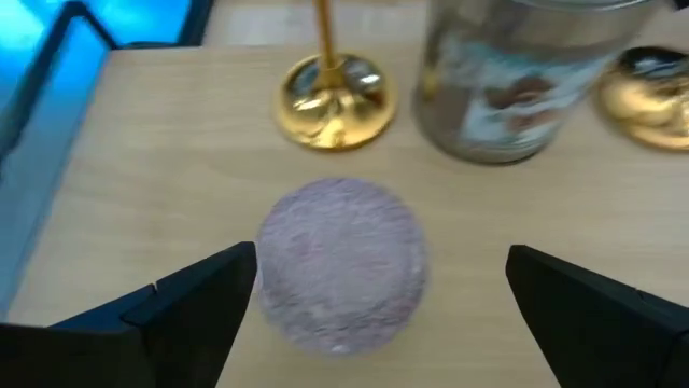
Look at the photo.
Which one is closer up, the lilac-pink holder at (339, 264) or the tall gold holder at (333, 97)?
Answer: the lilac-pink holder
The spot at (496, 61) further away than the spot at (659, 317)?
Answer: yes
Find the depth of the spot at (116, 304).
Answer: 0.065 m
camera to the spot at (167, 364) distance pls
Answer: 0.065 m
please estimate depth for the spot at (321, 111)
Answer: 0.181 m
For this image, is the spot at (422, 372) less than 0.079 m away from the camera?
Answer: no
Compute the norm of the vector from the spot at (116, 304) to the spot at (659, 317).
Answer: 0.100 m
